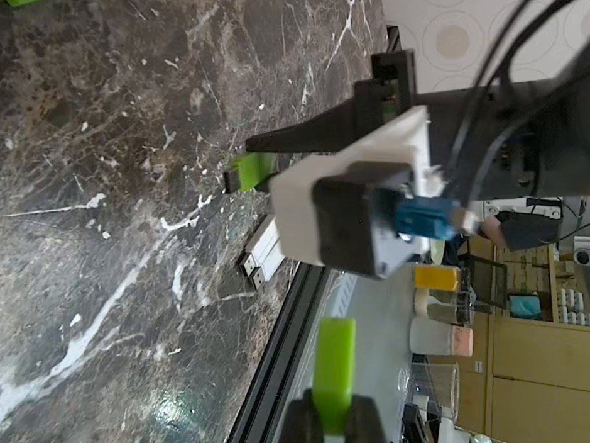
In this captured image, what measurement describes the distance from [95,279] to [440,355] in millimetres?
733

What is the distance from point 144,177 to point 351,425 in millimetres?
190

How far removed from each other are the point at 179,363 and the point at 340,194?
186 millimetres

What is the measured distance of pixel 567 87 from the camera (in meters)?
0.120

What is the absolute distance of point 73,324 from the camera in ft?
0.691

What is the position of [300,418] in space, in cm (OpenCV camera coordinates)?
(0.1, 3.7, 8.9)

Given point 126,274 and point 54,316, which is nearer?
point 54,316

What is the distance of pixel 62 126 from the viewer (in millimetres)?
198

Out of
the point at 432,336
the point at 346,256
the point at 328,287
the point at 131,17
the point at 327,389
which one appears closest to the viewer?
the point at 327,389

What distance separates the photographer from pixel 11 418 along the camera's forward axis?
0.190 meters

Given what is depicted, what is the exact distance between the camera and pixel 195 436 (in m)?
0.292

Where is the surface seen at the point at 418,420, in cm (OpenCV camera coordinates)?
(23.9, 35.1, 82.3)

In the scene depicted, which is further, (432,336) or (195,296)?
(432,336)

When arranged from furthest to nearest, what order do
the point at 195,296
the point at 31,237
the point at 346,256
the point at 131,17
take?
the point at 195,296 → the point at 131,17 → the point at 31,237 → the point at 346,256

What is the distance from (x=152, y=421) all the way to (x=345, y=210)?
0.625ft

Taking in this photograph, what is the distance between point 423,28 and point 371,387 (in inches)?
21.62

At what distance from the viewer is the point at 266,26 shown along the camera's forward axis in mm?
341

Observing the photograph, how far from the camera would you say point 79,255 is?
0.689 feet

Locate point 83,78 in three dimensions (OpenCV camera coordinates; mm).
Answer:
(-99, -64, 204)

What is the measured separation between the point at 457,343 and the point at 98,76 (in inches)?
30.01

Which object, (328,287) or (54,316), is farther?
(328,287)

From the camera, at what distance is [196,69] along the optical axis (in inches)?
10.65

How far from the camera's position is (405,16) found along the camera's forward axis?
2.260 feet
